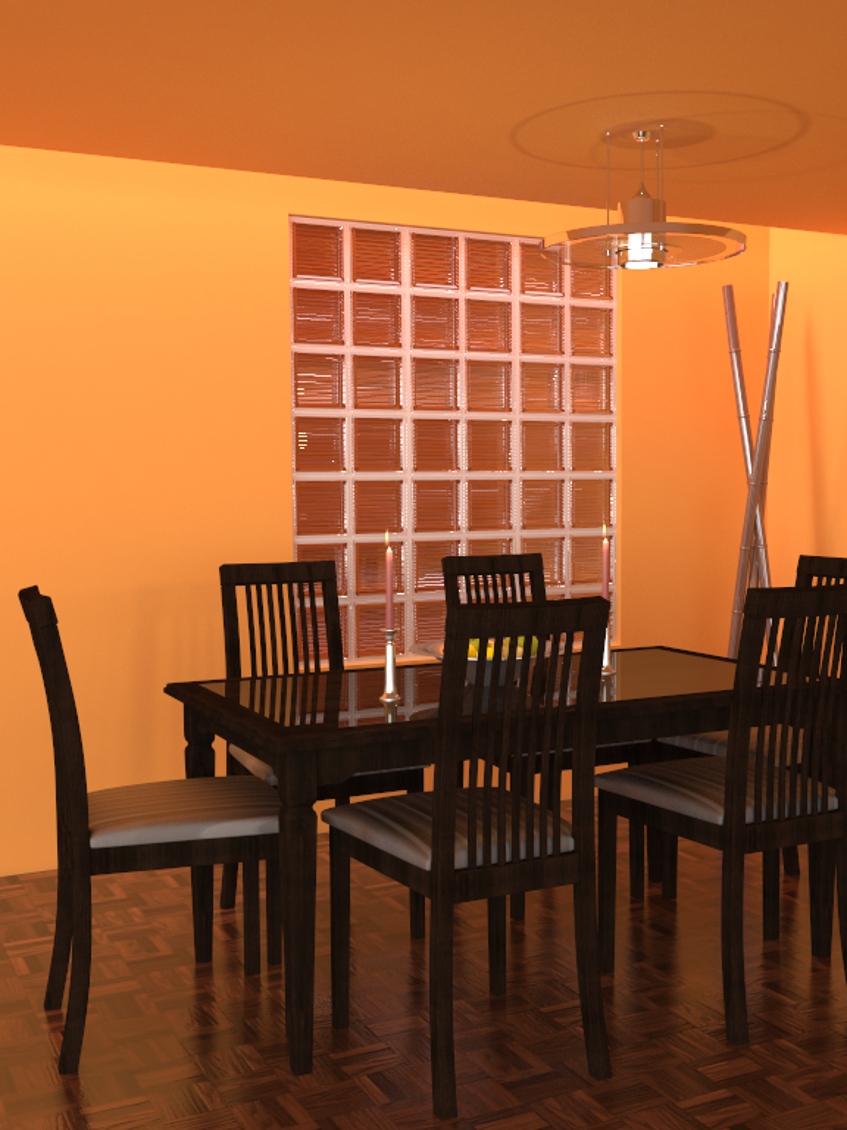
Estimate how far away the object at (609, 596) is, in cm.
278.2
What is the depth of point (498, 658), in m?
2.625
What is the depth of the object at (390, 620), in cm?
246.1
